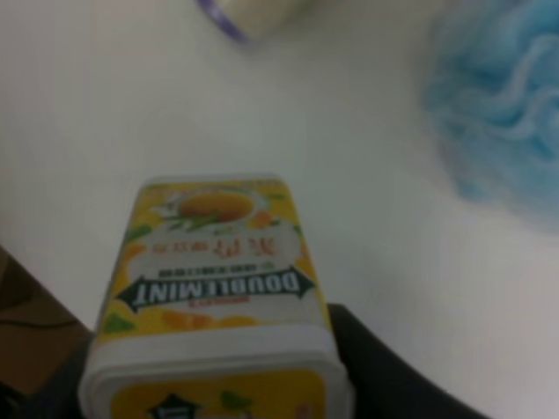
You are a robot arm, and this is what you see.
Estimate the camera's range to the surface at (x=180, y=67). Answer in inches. 16.4 in
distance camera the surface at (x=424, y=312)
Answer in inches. 13.5 in
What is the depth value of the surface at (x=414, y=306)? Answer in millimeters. 344 mm
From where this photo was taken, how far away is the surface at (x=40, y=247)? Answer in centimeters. 47.5 cm
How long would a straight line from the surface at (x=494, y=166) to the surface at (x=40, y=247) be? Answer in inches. 14.7 in
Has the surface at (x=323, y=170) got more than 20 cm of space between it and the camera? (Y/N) Y
